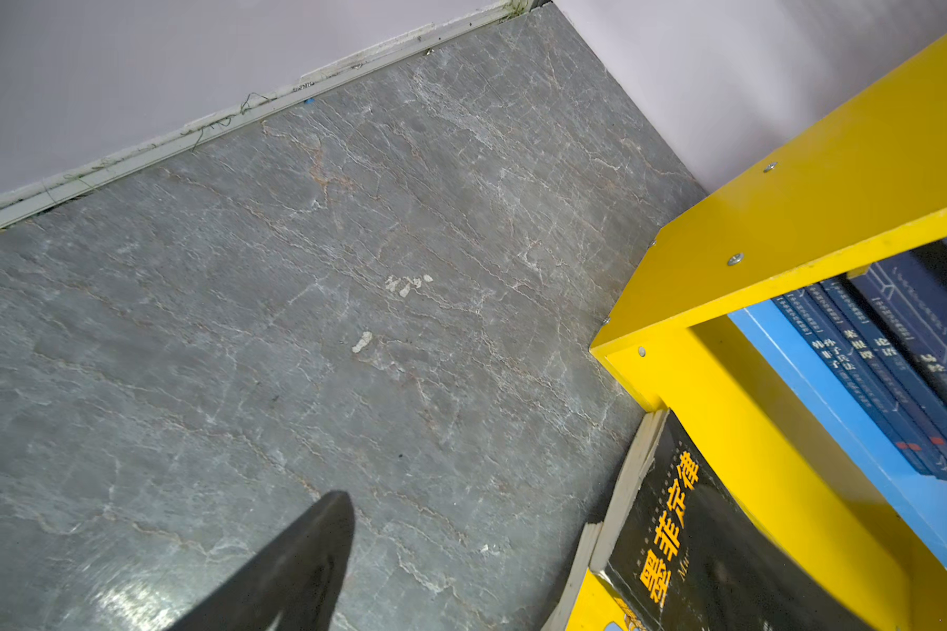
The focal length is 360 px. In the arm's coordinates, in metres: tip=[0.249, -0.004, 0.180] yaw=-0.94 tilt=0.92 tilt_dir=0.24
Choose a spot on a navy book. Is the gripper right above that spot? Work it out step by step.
Navy book: pixel (875, 343)
Where the gripper would land: (391, 479)
Gap right in the image: about 0.244 m
Gap up in the image: about 0.072 m
Image right, in the arm's axes = (cos(yaw), sin(yaw)) = (cos(-0.94), sin(-0.94)) = (0.590, -0.808)
Image up, in the arm's axes = (-sin(yaw), cos(yaw)) = (0.808, 0.590)
Move = gap right * image right + gap up * image up = 0.244 * (0.590, -0.808) + 0.072 * (0.808, 0.590) = (0.202, -0.155) m
Target = tip + move = (0.249, -0.004) + (0.202, -0.155) = (0.451, -0.159) m
Length of the move = sqrt(0.202^2 + (-0.155)^2) = 0.255 m
Lined up (within 0.02 m)? 0.255 >= 0.02, so no
